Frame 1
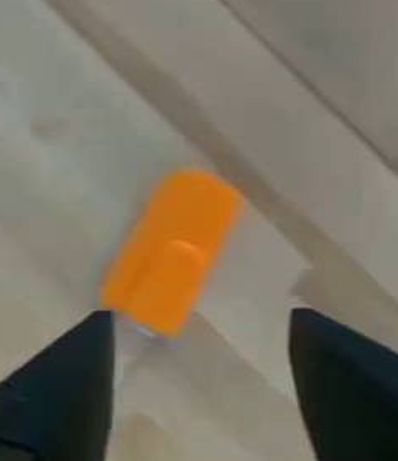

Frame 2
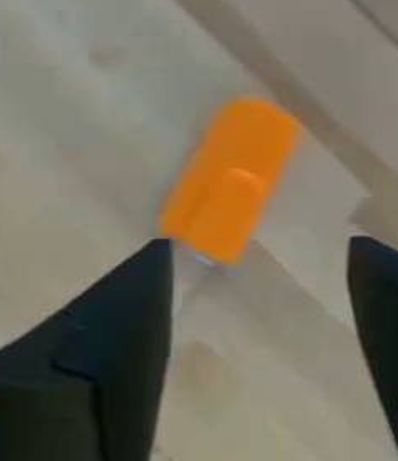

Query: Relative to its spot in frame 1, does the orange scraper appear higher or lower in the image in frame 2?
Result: Higher
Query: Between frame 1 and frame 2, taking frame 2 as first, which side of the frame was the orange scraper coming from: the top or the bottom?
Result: The top
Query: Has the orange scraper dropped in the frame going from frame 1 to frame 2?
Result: No
